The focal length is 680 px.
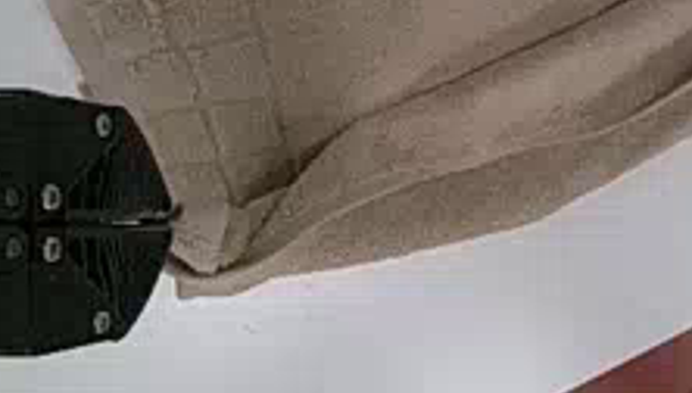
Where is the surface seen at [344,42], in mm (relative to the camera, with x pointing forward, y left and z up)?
(286, 0, 64)

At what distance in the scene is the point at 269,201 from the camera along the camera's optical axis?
0.326 metres

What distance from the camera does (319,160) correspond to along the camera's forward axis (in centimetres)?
31.2

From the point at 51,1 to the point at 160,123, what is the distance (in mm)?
63

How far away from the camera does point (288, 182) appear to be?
0.324 meters

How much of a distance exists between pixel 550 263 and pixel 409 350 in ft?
0.366

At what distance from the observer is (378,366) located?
0.462 m

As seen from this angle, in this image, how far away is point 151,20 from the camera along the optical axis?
0.871 ft

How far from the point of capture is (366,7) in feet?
0.911

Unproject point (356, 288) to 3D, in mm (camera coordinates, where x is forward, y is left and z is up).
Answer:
(400, -7, -55)

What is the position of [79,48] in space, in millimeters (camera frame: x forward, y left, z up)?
(268, 101, 56)

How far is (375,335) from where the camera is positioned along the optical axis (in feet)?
1.434

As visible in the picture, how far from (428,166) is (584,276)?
0.633 ft

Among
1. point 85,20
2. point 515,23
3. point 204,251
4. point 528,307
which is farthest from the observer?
point 528,307

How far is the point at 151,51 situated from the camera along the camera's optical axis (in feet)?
0.898

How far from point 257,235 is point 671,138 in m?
0.215

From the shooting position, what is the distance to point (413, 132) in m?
0.306

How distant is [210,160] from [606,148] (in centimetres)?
19.5

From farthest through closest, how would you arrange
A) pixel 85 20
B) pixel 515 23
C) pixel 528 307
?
pixel 528 307
pixel 515 23
pixel 85 20

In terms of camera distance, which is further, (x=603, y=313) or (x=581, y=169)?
(x=603, y=313)

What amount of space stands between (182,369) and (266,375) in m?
0.055

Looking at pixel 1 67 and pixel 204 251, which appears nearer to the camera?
pixel 1 67

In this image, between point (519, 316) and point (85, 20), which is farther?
point (519, 316)
